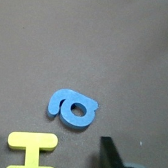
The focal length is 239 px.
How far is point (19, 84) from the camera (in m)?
0.179
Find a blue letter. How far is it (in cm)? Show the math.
Pixel: (71, 109)
Edge pixels: (50, 98), (93, 119)
Size in the image = sqrt((93 - 50)^2 + (119 - 98)^2) = 48 px
Physical size: about 3.3 cm
Distance from the camera = focal length * physical size / size in the image = 239 * 3.3 / 48 = 16.4 cm
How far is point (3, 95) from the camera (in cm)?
17.3
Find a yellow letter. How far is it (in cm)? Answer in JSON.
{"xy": [32, 159], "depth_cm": 14.6}
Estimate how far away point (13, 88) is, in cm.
17.7
